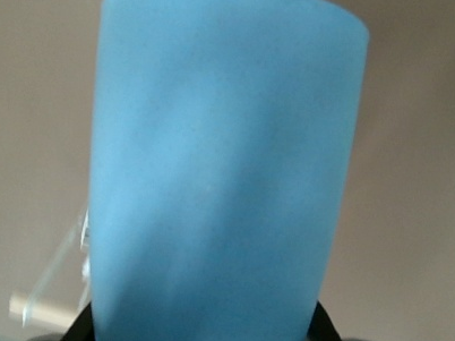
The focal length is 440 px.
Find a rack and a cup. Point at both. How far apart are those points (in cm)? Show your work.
Rack: at (52, 278), depth ≈ 54.2 cm
Cup: at (222, 204), depth ≈ 10.8 cm
Offset across the image ≈ 27.2 cm
Depth offset = 54.2 − 10.8 = 43.4 cm
Total distance = √(offset across the image² + depth offset²) = √(27.2² + 43.4²) = 51.2 cm
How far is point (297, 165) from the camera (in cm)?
11.0
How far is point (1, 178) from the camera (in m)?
0.483
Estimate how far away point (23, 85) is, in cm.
43.7
